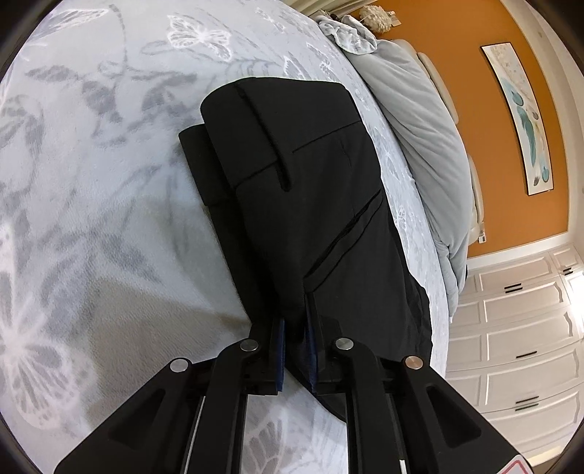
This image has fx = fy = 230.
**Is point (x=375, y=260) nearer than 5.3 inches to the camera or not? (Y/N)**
N

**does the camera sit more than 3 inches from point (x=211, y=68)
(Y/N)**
Y

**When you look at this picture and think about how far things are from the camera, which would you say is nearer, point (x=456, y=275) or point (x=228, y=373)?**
point (x=228, y=373)

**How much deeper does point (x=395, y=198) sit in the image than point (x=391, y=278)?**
6.1 inches

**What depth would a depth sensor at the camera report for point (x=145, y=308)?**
2.8 inches

